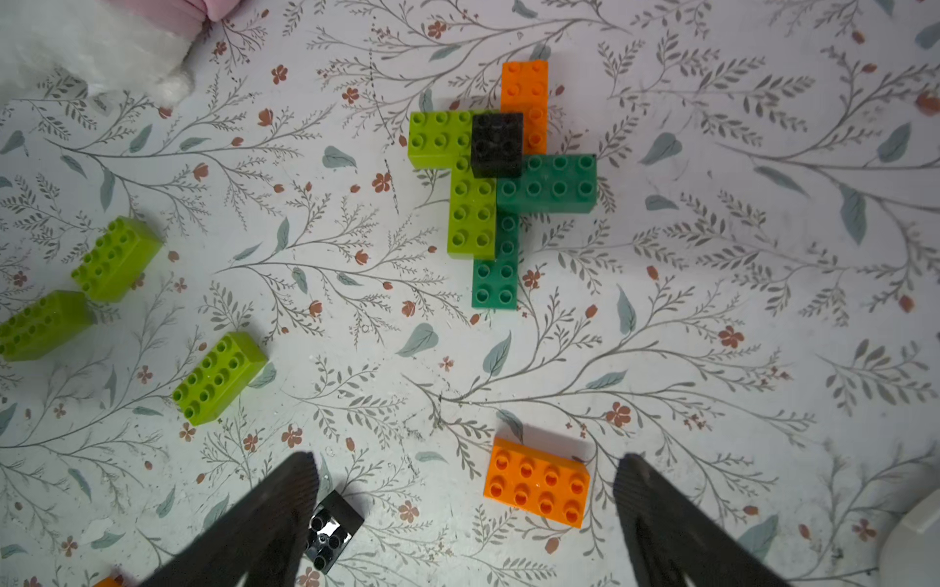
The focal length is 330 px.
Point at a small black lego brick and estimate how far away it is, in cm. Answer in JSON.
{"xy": [497, 129], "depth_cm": 20.7}
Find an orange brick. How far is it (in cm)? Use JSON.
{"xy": [536, 482], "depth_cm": 21.7}
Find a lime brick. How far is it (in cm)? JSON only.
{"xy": [226, 370], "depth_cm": 25.5}
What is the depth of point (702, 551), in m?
0.06
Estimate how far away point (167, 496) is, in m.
0.27
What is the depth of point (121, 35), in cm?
25.7
